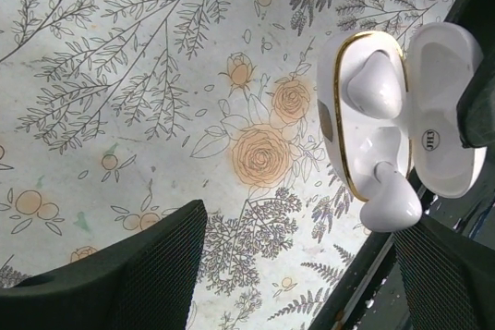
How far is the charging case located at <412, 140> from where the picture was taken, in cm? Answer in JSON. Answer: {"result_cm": 12.7}
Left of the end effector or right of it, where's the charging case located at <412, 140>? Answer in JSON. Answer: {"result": "right"}
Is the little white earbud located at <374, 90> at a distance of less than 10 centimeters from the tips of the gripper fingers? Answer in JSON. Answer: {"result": true}
